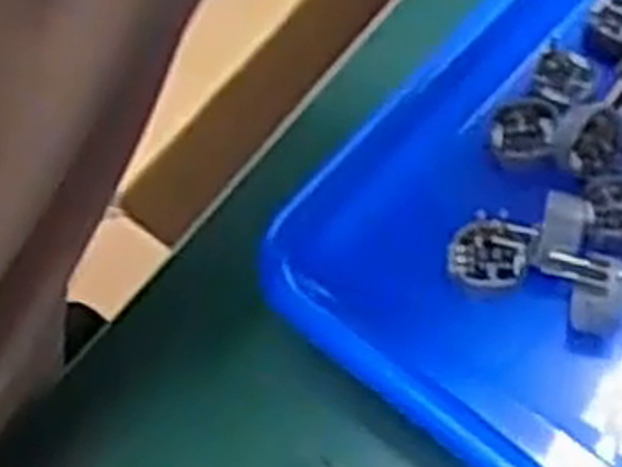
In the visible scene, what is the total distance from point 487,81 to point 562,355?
0.112 metres

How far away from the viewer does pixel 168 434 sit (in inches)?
18.16

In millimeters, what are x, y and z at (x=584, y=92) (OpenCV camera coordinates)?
(105, -55, 481)

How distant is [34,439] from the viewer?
465 millimetres

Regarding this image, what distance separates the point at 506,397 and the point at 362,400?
54mm

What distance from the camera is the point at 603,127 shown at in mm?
470

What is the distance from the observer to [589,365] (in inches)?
17.83

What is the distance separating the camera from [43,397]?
18.41 inches

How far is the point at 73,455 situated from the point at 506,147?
0.639 feet

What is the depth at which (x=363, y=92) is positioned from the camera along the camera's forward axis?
1.621 feet

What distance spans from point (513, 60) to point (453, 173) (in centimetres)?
5.1

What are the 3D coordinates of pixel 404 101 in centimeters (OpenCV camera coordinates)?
(3.6, -5.1, 48.9)

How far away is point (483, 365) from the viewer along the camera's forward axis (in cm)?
46.3

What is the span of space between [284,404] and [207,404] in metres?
0.028

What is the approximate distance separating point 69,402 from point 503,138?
0.187m

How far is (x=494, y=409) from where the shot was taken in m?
0.462

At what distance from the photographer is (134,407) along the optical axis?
0.467 m

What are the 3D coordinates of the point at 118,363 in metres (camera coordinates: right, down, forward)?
(-0.069, 0.048, 0.473)
